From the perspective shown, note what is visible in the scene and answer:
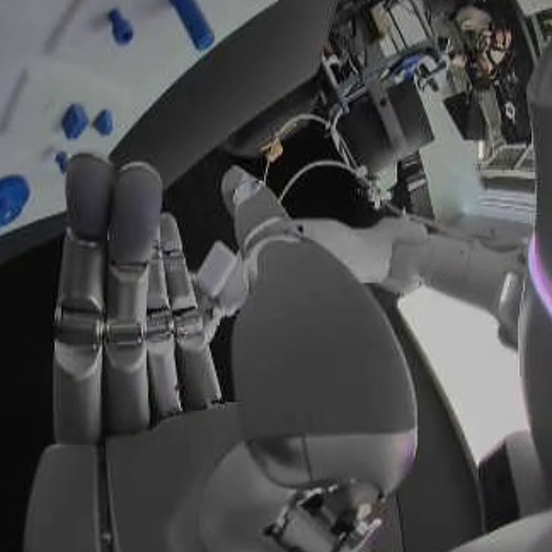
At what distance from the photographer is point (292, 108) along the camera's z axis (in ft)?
4.126

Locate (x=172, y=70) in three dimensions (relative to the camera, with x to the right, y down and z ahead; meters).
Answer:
(-0.102, -0.182, 0.193)

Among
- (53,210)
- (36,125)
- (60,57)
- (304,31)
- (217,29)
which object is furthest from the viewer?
(304,31)

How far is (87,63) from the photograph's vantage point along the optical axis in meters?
0.100

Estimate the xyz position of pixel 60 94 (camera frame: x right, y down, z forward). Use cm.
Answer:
(-15.6, -11.5, 9.9)

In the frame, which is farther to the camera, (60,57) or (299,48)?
(299,48)

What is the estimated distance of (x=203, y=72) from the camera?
239 mm

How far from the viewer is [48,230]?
0.876 ft

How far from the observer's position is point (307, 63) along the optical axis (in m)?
0.432

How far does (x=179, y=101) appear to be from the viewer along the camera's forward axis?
266 mm

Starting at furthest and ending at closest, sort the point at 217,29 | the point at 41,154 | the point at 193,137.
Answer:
the point at 193,137 > the point at 217,29 > the point at 41,154

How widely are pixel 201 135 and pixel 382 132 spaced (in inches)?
41.01

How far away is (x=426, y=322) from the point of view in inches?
73.73

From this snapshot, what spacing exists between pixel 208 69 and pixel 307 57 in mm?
260

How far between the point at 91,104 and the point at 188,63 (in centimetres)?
11.4

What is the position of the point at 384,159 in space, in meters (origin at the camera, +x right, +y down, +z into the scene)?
(0.619, -0.503, 1.167)

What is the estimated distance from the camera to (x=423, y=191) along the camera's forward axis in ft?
10.197

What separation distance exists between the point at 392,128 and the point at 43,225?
141.5 centimetres

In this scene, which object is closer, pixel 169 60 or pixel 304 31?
pixel 169 60

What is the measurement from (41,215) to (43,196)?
53 millimetres

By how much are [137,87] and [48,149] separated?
0.105 meters

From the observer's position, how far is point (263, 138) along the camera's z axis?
1579 mm

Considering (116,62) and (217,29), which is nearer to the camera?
(116,62)
